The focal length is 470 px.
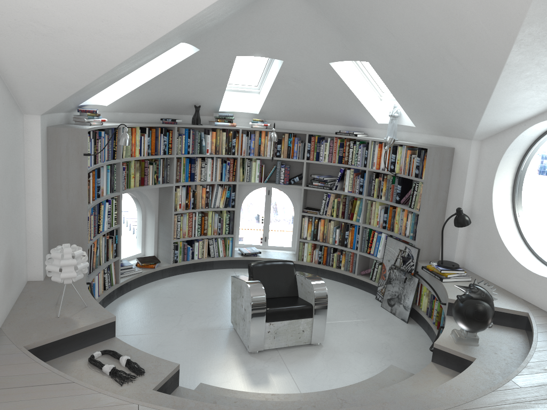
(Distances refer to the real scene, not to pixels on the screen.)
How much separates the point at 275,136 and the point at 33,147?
3104 mm

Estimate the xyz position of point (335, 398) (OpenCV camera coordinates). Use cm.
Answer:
(45, 150, 342)

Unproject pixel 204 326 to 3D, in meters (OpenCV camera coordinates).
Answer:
(-0.74, 1.46, 5.10)

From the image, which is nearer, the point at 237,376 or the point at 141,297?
the point at 237,376

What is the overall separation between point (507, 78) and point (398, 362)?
9.19 feet

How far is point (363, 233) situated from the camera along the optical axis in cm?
639

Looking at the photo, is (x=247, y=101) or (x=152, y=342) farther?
(x=247, y=101)

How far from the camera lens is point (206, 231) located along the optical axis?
6676 millimetres

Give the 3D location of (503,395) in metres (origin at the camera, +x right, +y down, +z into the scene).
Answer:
(1.46, 1.30, 3.00)

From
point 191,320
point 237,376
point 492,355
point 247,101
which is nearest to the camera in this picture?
point 492,355

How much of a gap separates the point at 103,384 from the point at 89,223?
6.59 feet

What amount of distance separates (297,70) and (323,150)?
1.27m

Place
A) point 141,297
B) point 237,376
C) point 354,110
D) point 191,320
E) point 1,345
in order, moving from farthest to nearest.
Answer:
1. point 354,110
2. point 141,297
3. point 191,320
4. point 237,376
5. point 1,345

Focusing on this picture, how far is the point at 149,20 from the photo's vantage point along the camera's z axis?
8.86 feet

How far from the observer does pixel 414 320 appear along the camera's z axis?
18.4 ft

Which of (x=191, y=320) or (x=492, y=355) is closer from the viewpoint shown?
(x=492, y=355)

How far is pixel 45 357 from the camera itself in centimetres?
330

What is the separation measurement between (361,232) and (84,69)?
4256 mm

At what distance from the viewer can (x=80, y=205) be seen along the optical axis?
4.48 metres

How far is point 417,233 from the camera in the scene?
5589 mm

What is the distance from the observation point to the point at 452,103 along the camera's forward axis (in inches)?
184

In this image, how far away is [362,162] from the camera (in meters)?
6.30

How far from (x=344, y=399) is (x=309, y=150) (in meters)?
3.83
